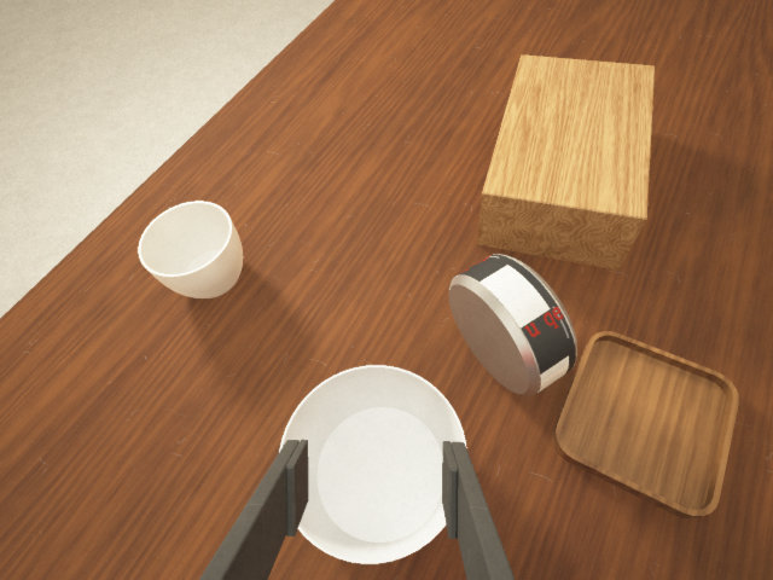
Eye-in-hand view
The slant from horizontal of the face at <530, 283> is 2°.
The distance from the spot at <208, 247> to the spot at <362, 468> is 23 cm.
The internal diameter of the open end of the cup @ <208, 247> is 7 cm.
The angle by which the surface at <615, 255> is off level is 90°.
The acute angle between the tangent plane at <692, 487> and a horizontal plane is 0°.
